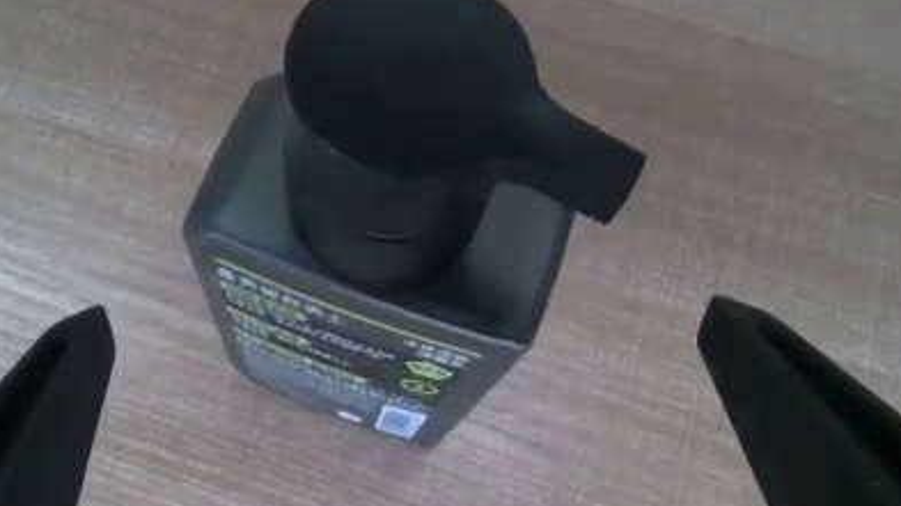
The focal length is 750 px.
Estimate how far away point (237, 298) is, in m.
0.14
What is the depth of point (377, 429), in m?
0.20
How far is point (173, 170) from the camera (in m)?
0.23
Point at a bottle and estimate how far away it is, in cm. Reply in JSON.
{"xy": [406, 170], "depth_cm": 8.7}
